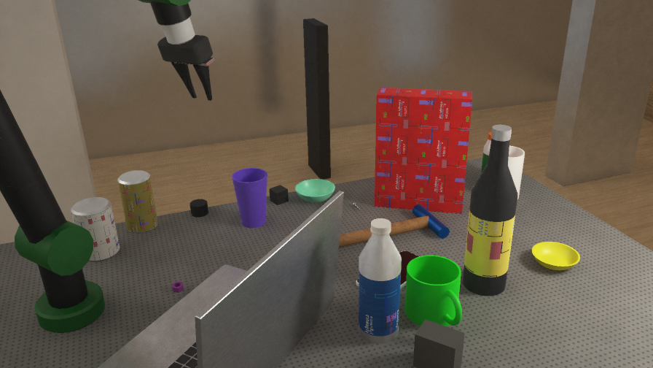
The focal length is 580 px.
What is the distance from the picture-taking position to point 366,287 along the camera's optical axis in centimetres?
88.8

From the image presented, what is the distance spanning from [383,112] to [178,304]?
57.1 centimetres

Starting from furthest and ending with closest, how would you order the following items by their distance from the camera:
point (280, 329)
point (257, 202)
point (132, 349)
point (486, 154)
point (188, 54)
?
point (486, 154)
point (257, 202)
point (188, 54)
point (132, 349)
point (280, 329)

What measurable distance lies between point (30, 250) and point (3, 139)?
197mm

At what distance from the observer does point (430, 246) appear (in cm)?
118.1

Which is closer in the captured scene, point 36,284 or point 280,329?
point 280,329

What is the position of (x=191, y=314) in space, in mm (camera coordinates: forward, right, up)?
(982, -228, -219)

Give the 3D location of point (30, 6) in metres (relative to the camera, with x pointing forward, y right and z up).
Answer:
(1.781, -0.906, 0.543)

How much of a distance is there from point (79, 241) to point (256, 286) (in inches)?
14.39

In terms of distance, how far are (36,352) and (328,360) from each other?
46.4 centimetres

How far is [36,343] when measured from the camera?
0.942 meters

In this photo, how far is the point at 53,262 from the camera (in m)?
0.902

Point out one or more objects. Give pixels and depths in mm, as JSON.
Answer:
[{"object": "cup", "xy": [251, 196], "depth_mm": 1220}, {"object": "mug", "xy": [433, 296], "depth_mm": 927}, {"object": "bottle", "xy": [379, 285], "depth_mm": 876}, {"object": "bowl", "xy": [555, 255], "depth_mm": 1132}]

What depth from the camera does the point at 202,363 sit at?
674 millimetres

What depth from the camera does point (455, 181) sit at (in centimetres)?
126.9

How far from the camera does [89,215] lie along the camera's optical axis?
3.634 feet

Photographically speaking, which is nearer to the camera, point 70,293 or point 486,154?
point 70,293

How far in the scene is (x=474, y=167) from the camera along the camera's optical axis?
1.523 metres
